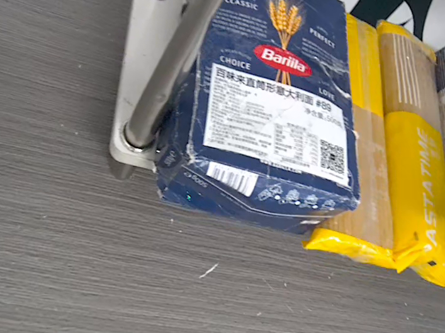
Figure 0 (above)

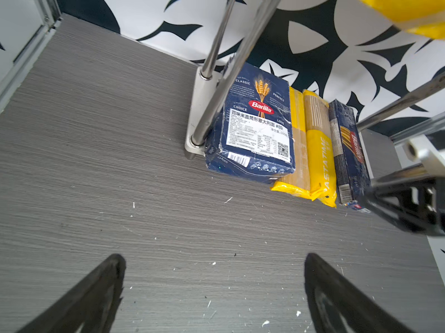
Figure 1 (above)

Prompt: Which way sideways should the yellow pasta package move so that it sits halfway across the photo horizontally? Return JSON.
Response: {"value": "left"}

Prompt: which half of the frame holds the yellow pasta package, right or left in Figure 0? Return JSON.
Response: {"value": "right"}

